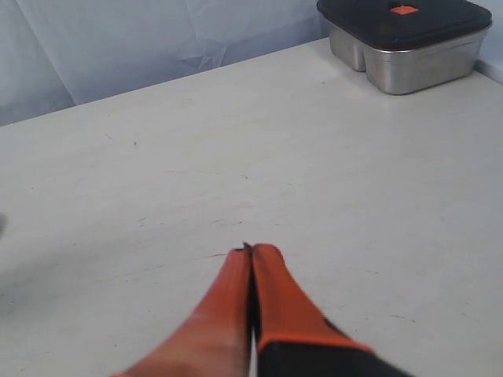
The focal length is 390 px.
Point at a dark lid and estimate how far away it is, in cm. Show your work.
Position in the image: (414, 23)
Endpoints: (336, 25), (488, 25)
Apparent size = 488 - 336 = 152 px
Real size ≈ 18.8 cm
Distance = focal length × real size / apparent size = 390 × 18.8 / 152 = 48.2 cm
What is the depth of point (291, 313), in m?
0.08
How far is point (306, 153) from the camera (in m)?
0.44
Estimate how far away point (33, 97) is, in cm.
68.8
